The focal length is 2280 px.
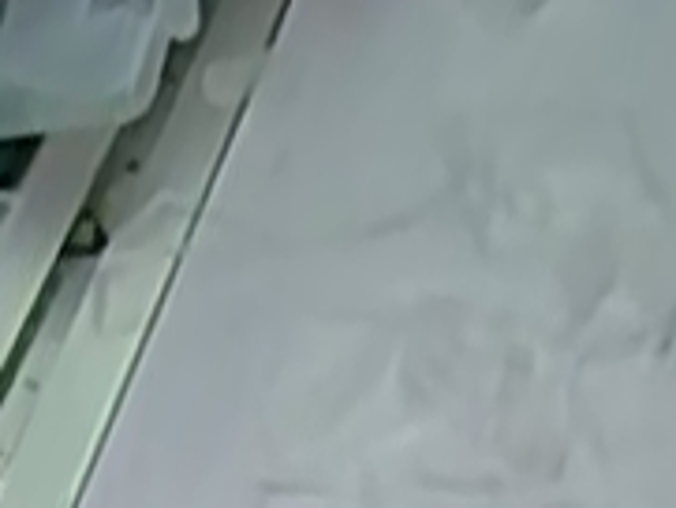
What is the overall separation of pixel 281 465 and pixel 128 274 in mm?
73

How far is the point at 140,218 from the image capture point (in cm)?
49.2

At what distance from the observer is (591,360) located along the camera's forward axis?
0.433 m

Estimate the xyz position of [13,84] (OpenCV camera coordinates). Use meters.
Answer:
(-0.069, -0.036, 0.484)

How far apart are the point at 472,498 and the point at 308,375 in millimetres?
52

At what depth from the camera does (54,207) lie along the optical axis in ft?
1.632

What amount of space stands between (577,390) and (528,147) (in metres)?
0.095

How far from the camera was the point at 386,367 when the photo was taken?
43.5cm

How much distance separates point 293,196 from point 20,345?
0.240 ft

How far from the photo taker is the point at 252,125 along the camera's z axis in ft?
1.702

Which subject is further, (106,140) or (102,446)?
(106,140)

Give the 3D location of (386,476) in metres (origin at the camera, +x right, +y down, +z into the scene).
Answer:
(0.009, 0.040, 0.409)

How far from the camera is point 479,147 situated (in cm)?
50.9

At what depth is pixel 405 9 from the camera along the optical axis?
0.551 m

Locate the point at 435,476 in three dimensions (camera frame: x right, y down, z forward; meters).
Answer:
(0.017, 0.039, 0.406)

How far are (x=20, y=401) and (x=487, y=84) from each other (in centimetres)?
14.6

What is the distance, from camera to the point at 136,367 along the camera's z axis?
0.445 metres

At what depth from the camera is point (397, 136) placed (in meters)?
0.514

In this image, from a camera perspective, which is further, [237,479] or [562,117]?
[562,117]

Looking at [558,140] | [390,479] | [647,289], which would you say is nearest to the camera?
[390,479]

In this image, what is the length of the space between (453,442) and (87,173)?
0.135 metres

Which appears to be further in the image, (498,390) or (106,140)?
(106,140)

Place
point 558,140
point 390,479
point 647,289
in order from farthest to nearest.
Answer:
point 558,140, point 647,289, point 390,479
